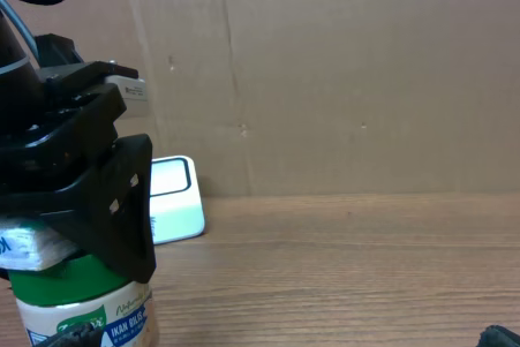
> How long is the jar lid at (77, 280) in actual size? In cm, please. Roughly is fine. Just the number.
5
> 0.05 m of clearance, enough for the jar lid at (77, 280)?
Yep.
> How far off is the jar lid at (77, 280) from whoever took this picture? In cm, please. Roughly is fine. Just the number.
18
